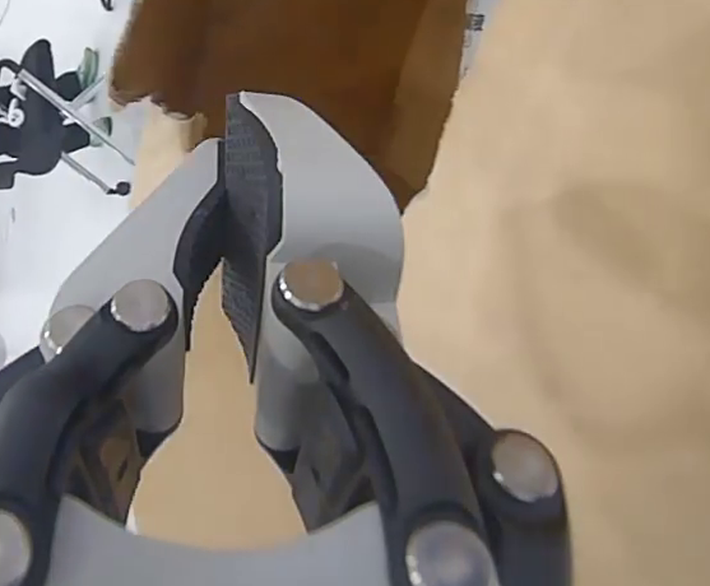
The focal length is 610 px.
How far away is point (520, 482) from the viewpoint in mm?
78

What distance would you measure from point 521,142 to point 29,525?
0.423 feet

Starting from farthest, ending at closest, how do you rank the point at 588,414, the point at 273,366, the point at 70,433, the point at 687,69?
1. the point at 588,414
2. the point at 687,69
3. the point at 273,366
4. the point at 70,433

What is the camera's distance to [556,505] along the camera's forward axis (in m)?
0.077

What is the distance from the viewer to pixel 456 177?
0.545 feet

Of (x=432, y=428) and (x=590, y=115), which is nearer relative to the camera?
(x=432, y=428)

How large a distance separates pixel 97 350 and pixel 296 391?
0.094 ft

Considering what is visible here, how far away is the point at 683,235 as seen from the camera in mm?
128

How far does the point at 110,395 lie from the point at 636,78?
0.117m

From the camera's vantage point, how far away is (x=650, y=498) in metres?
0.146

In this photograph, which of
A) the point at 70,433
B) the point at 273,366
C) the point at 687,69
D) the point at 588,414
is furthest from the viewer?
the point at 588,414

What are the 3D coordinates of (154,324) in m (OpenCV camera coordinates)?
(-0.026, 0.004, 0.081)

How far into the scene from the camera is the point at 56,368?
7.3 cm

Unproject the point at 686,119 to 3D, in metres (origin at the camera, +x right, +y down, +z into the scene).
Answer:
(0.063, -0.033, 0.123)

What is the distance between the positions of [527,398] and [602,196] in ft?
0.171

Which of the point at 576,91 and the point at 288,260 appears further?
the point at 576,91

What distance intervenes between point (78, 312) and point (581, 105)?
0.370 ft

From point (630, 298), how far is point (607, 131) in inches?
1.37

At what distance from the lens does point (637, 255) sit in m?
0.136

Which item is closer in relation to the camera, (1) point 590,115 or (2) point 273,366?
(2) point 273,366

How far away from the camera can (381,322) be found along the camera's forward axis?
8.8 cm

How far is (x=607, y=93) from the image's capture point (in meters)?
0.133

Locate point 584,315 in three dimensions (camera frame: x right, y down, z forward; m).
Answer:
(0.049, 0.004, 0.147)
